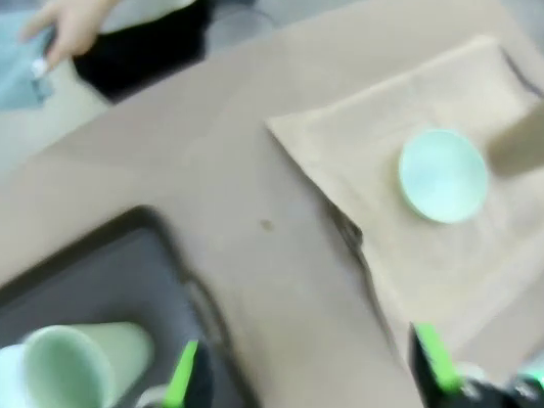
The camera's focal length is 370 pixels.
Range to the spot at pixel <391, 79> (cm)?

45.4 cm

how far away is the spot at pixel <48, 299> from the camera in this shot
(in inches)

15.4 in

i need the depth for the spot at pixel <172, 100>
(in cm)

46.0 cm

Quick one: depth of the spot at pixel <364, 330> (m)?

0.413 m

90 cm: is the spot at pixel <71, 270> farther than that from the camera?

no

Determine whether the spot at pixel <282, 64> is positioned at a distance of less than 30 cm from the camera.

no

